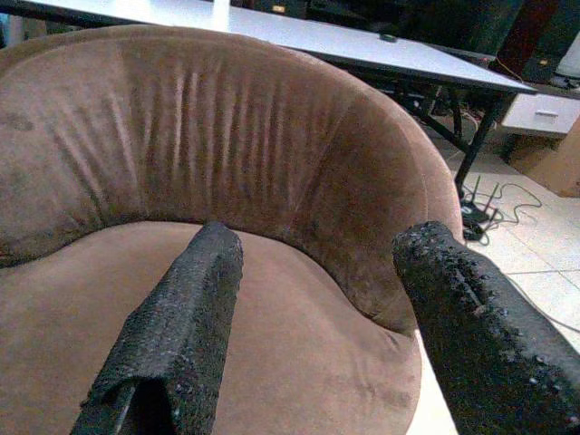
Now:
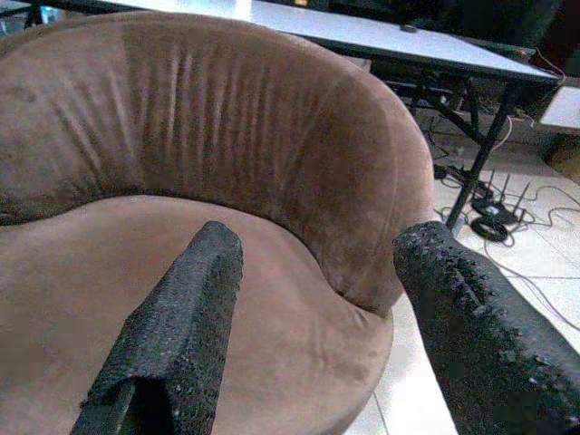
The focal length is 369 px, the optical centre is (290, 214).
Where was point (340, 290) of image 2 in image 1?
[367, 313]
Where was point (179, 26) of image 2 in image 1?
[182, 42]
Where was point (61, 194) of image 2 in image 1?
[60, 228]
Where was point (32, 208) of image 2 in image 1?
[29, 247]
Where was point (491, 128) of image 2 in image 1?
[476, 135]
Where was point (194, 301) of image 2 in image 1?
on the gripper
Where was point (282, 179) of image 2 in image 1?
[296, 201]
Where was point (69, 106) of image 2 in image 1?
[68, 132]
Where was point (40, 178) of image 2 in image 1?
[39, 213]
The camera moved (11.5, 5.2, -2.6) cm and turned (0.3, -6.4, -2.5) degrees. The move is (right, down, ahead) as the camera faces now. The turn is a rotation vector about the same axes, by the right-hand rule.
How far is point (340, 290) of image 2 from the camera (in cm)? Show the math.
Same point in image 1: (367, 313)
Lens distortion: small
Without the rotation = (367, 313) rotated by (-0.3, 6.4, 2.5) degrees = (407, 322)
Disparity in x = 407 - 340 = 67 px
Pixels from centre = 407 - 290 = 117 px
Depth = (focal length · move right - pixels from centre · move ahead) / disparity = (369 · 11.5 - 117 · (-2.6)) / 67 = (4243.5 - (-304.2)) / 67 = 4547.7 / 67 = 67.9 cm
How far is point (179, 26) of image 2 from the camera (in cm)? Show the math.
Same point in image 1: (182, 42)
Lens distortion: small
Without the rotation = (182, 42) rotated by (-0.3, 6.4, 2.5) degrees = (233, 45)
Disparity in x = 233 - 179 = 54 px
Pixels from centre = 233 - 290 = -57 px
Depth = (focal length · move right - pixels from centre · move ahead) / disparity = (369 · 11.5 - (-57) · (-2.6)) / 54 = (4243.5 - 148.2) / 54 = 4095.3 / 54 = 75.8 cm
